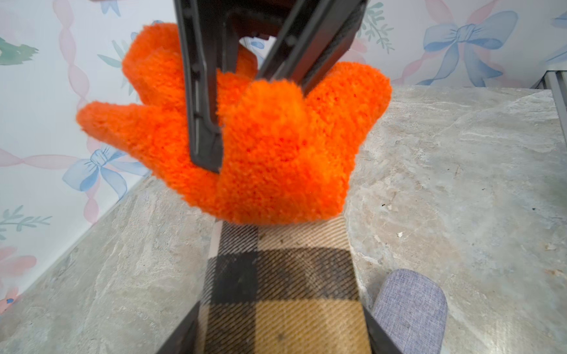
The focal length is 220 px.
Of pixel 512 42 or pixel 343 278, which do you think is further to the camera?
pixel 512 42

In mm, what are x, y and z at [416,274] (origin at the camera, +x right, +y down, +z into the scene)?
(142, 99, 233)

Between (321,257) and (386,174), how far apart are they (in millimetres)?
329

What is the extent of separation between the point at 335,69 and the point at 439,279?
0.27 meters

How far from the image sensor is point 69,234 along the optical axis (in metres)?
0.43

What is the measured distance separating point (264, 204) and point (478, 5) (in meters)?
0.60

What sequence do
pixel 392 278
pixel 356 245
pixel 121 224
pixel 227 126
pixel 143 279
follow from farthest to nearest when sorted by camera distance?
pixel 121 224
pixel 143 279
pixel 356 245
pixel 392 278
pixel 227 126

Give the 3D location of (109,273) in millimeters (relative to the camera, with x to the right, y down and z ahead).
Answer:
(-290, 151, 353)

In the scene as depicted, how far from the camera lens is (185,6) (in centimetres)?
7.6

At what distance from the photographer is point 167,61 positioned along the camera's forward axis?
8.6 cm

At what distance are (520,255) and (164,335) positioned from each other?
0.44 m

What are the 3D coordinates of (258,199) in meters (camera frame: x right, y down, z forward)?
(-0.008, 0.007, 0.067)

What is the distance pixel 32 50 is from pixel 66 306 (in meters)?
0.39

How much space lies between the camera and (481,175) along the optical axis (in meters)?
0.33

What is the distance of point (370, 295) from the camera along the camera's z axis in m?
0.26

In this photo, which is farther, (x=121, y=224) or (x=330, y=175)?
(x=121, y=224)

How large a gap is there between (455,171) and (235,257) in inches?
15.21

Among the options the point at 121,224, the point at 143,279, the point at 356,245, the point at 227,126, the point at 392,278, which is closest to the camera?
the point at 227,126

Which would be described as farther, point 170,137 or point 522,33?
point 522,33

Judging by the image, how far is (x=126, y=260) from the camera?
36.4 centimetres

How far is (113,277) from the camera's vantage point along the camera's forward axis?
346 millimetres

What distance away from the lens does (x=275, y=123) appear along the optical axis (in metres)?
0.06

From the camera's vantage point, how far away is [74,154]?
16.46 inches
